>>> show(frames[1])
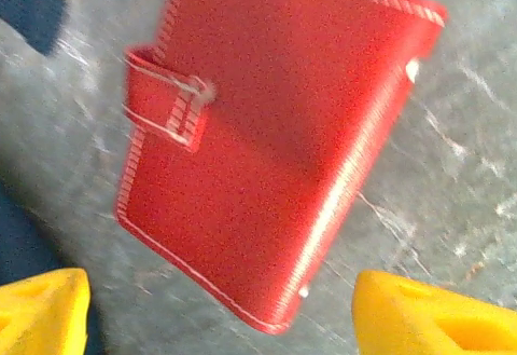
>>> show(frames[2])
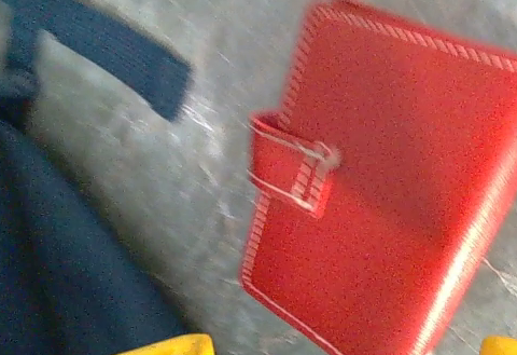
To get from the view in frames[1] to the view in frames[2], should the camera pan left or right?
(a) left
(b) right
(a) left

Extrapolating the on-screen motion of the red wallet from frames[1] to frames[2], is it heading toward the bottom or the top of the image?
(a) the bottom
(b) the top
(a) the bottom

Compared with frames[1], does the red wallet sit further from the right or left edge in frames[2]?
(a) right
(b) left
(b) left

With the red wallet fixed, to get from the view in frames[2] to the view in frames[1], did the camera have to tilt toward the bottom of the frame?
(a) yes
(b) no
(a) yes

